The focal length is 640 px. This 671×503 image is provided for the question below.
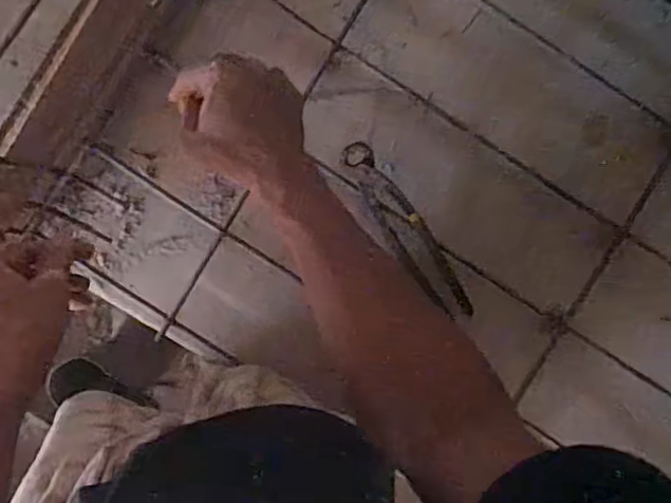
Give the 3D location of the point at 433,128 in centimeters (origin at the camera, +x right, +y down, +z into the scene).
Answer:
(10.5, -13.1, 68.3)

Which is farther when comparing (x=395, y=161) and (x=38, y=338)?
(x=395, y=161)

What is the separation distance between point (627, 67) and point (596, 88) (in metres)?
0.037

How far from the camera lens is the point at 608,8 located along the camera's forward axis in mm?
661

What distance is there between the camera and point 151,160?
658 millimetres

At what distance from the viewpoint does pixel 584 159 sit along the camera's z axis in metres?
0.663

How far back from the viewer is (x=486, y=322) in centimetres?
70.8

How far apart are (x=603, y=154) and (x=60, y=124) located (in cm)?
52.3

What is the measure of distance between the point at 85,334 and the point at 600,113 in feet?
3.453

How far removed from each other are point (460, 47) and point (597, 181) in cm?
19.8

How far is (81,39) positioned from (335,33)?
238 millimetres

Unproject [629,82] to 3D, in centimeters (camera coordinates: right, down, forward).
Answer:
(30.5, -17.5, 66.5)

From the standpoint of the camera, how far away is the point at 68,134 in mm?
577

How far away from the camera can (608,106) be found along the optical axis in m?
0.661

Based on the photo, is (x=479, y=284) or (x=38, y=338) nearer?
(x=38, y=338)

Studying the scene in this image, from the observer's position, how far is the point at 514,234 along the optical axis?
690 millimetres

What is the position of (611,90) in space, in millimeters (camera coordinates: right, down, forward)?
(286, -167, 663)

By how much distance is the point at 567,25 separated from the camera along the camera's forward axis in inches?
26.37

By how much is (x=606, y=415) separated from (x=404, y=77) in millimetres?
485

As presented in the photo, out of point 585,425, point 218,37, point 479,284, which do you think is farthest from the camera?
point 585,425

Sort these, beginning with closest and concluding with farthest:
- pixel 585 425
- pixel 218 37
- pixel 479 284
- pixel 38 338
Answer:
pixel 38 338, pixel 218 37, pixel 479 284, pixel 585 425

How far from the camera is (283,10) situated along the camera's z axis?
64.4 cm

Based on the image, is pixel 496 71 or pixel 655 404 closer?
pixel 496 71
